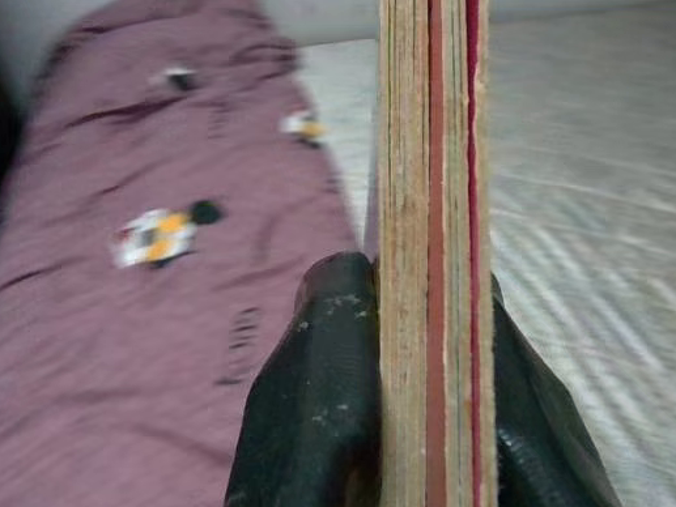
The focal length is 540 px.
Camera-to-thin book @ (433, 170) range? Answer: approximately 7.2 centimetres
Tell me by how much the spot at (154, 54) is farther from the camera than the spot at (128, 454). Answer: approximately 55.2 centimetres
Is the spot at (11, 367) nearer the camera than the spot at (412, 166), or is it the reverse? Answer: the spot at (412, 166)
